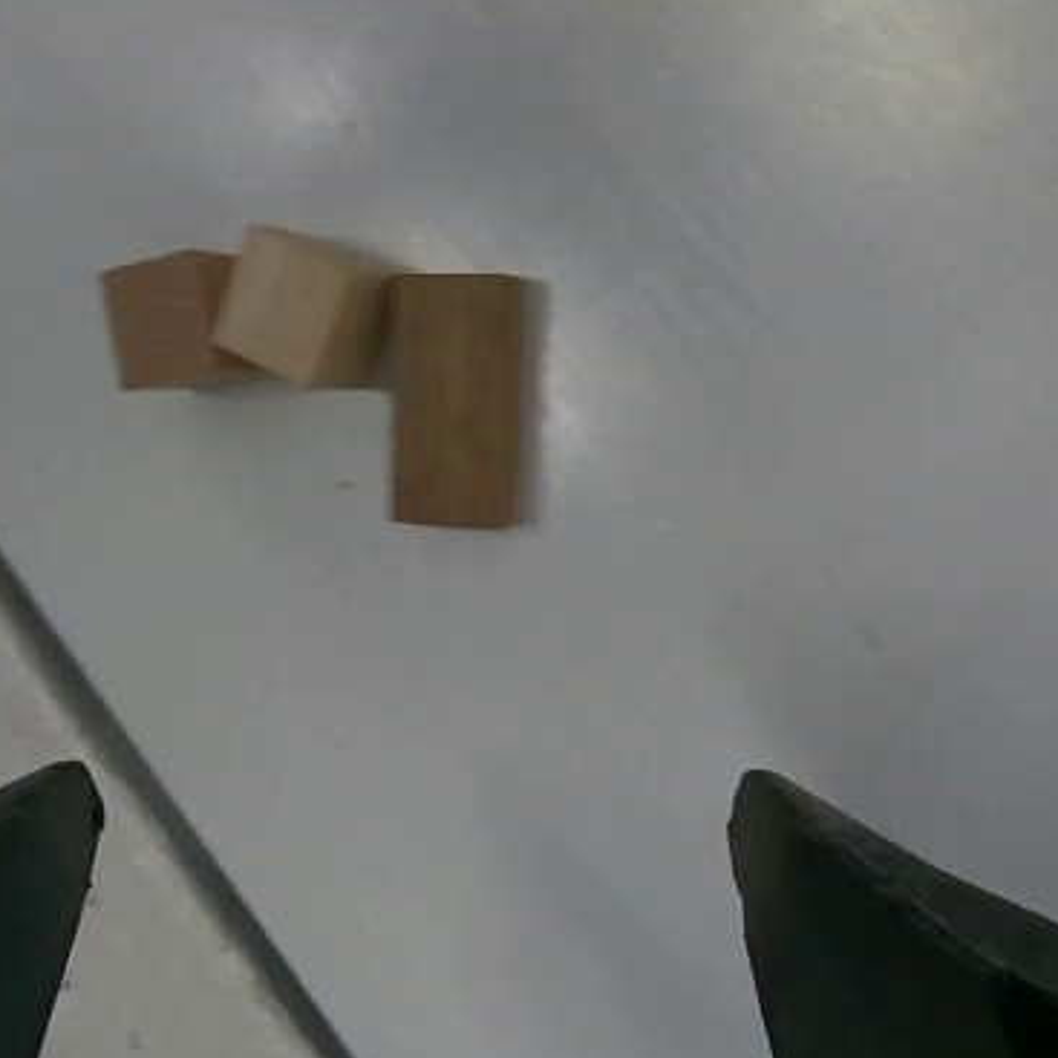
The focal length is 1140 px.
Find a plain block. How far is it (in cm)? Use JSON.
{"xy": [462, 324], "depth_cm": 26.4}
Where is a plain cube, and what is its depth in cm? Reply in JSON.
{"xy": [301, 309], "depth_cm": 26.2}
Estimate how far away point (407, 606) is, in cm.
30.1
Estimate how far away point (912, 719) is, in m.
0.257
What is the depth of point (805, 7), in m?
0.235
